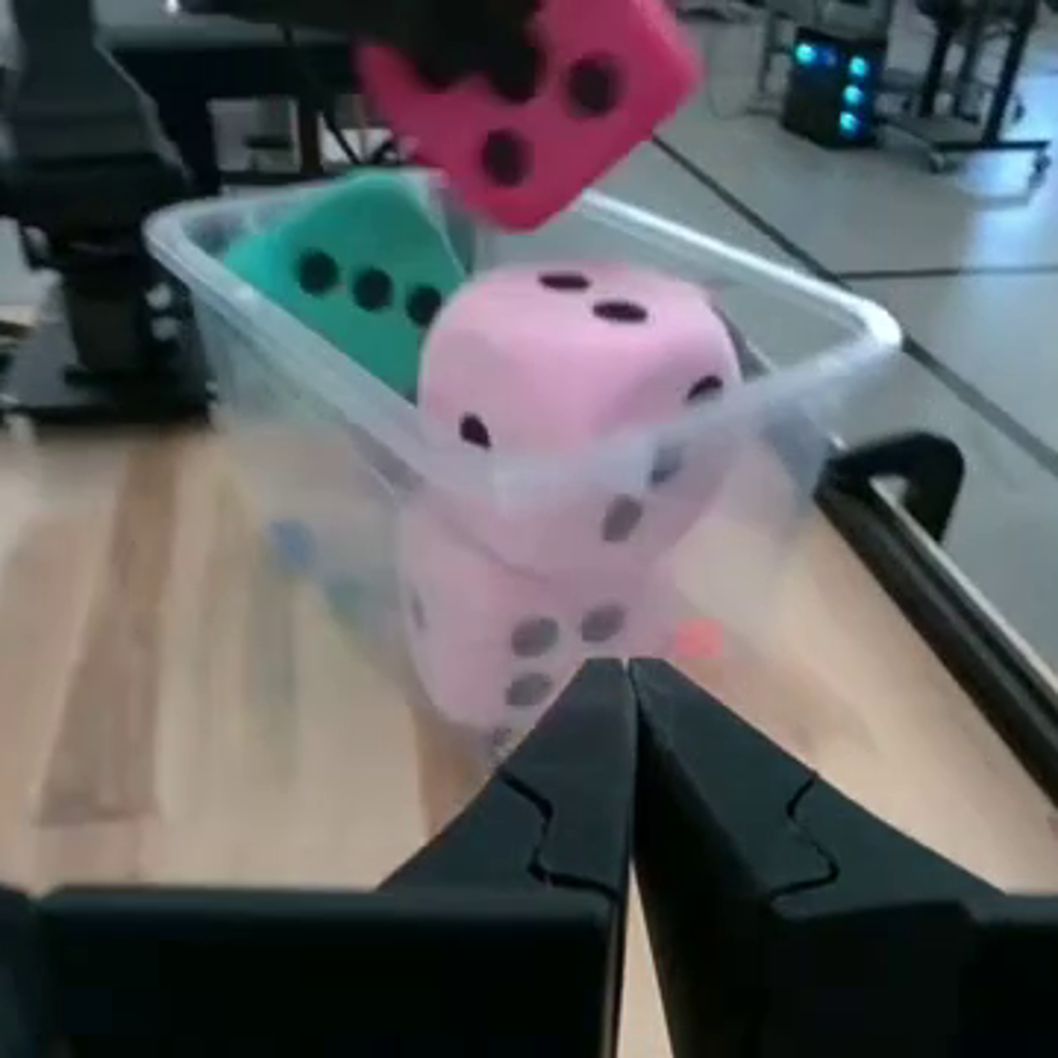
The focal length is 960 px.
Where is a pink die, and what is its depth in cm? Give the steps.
Position in the image: (524, 136)
Edges: (419, 143), (696, 75)
Apparent span = sqrt((696 - 419)^2 + (143 - 75)^2) = 285 px
Real span: about 8.2 cm
Distance from the camera = focal length * real span / apparent span = 960 * 8.2 / 285 = 27.6 cm
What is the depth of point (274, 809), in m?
0.334
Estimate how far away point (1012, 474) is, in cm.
219.6
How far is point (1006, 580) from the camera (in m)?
1.865
